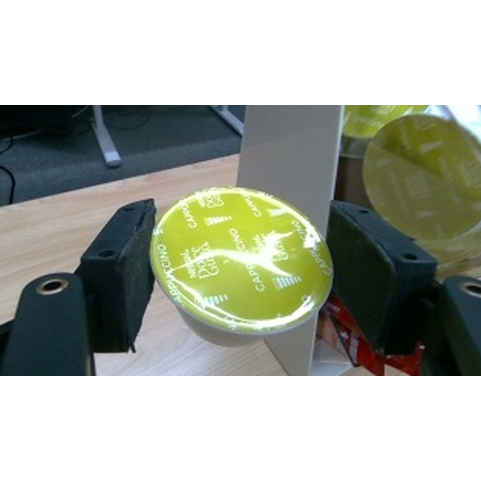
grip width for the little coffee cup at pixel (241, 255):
48 mm
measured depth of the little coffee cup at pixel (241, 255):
89 mm
